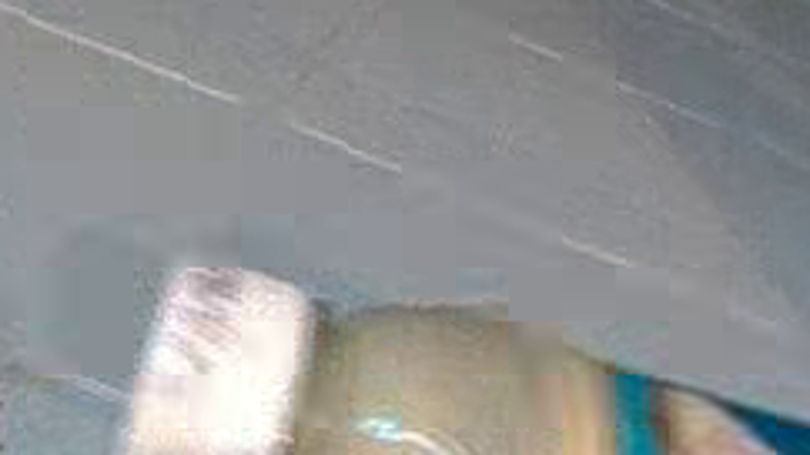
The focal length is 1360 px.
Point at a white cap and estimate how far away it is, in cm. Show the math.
Position in the image: (225, 362)
Edge pixels: (132, 391), (289, 436)
Size in pixels = √((289 - 132)² + (436 - 391)²) = 163 px
True size ≈ 2.0 cm
Distance = focal length × true size / size in pixels = 1360 × 2.0 / 163 = 16.7 cm
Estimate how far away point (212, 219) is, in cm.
26.8
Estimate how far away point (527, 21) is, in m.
0.435
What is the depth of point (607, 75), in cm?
42.0
